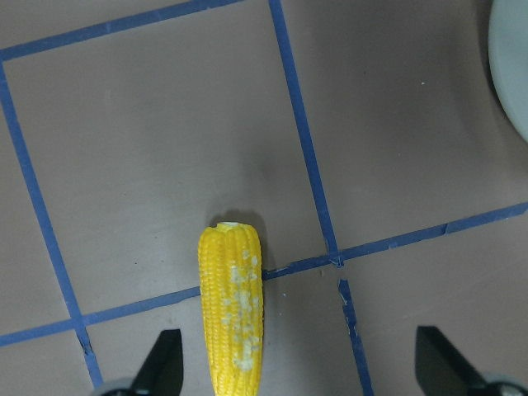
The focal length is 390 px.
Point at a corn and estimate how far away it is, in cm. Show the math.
Pixel: (229, 260)
Opposite edges: (202, 310), (262, 308)
Span in pixels = sqrt((262 - 202)**2 + (310 - 308)**2) = 60 px
Actual span ~ 5.2 cm
Distance from the camera = focal length * actual span / span in pixels = 390 * 5.2 / 60 = 33.8 cm
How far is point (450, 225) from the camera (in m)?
0.36
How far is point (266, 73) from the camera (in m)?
0.34
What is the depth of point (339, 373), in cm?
38.1
